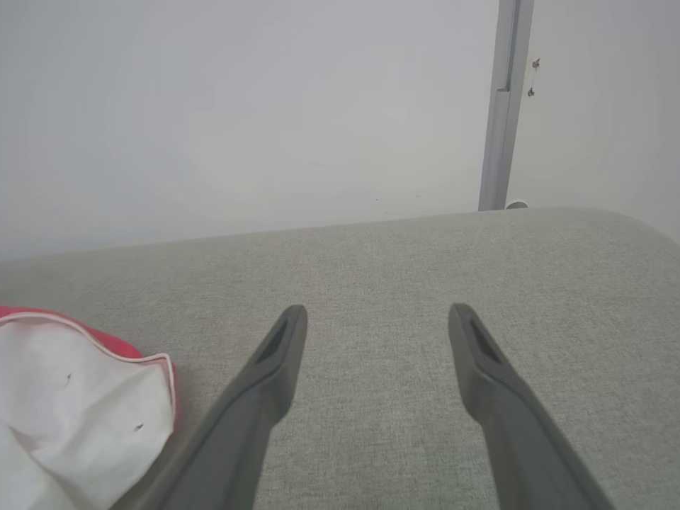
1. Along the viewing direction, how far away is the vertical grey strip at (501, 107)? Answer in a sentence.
Along the camera's viewing axis, the vertical grey strip at (501, 107) is 52.7 cm out.
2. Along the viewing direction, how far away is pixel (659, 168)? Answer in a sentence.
Along the camera's viewing axis, pixel (659, 168) is 57.9 cm out.
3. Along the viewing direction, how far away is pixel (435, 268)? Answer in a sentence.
Along the camera's viewing axis, pixel (435, 268) is 30.2 cm out.
